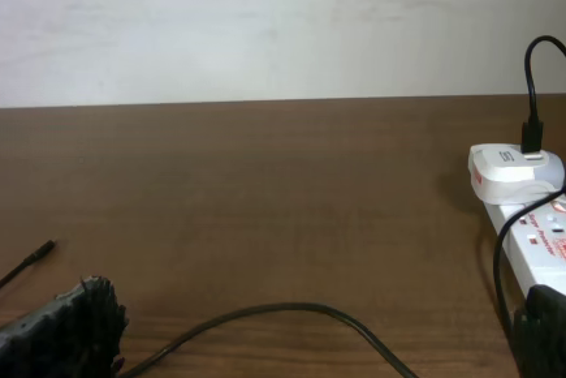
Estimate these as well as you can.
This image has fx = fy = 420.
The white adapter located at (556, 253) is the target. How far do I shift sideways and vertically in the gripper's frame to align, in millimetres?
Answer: 166 right / 123 down
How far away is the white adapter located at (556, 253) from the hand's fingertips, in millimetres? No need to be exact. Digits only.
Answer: 268
